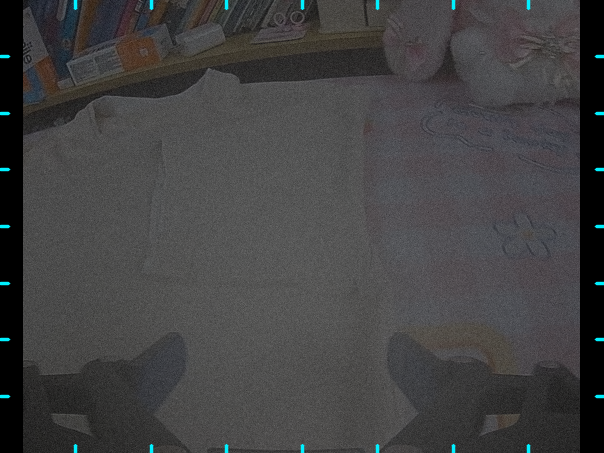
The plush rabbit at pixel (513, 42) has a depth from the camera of 28.8 centimetres.
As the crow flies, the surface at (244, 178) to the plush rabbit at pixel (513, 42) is 26.0 centimetres.
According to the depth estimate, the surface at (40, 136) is 48.3 centimetres from the camera.
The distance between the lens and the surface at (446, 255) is 22.5 centimetres.
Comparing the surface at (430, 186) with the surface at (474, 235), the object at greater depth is the surface at (430, 186).
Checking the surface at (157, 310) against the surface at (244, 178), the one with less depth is the surface at (157, 310).
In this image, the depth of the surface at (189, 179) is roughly 30.3 centimetres.
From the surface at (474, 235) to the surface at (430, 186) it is 5.3 centimetres.
